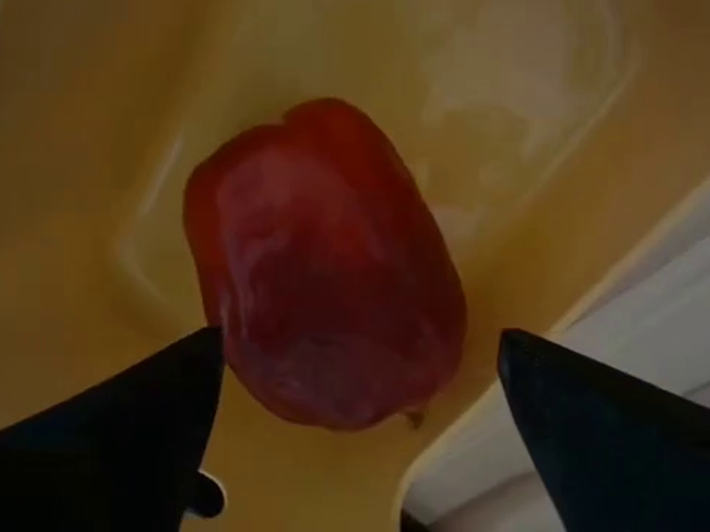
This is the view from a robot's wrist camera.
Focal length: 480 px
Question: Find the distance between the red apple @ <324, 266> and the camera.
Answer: ~100 mm

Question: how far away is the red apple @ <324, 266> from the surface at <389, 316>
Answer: ~18 mm

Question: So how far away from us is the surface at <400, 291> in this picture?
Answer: ~104 mm

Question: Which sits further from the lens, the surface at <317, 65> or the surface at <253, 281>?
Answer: the surface at <317, 65>

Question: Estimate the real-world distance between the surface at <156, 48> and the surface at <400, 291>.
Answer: ~91 mm

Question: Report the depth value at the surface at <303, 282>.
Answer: ~101 mm

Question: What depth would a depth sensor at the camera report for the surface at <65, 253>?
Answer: ~139 mm

